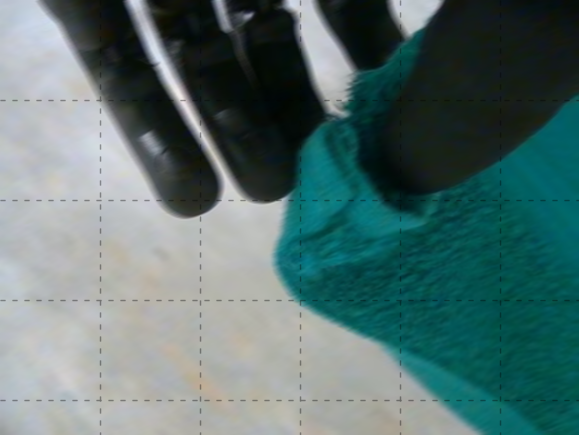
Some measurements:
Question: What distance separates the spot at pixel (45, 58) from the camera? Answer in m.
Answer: 0.825m.

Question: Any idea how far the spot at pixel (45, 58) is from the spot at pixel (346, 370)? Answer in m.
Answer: 0.677m.

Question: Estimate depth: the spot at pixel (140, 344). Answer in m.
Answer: 0.614m.

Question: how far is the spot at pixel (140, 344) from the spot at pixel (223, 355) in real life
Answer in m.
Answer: 0.109m.

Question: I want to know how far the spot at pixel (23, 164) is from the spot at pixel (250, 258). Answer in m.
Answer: 0.398m.

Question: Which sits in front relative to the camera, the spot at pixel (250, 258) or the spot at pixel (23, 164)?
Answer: The spot at pixel (250, 258).

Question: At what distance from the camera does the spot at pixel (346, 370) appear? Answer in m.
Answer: 0.532m.

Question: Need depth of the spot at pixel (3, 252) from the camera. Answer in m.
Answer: 0.721m.

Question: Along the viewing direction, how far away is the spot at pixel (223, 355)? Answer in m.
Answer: 0.579m.

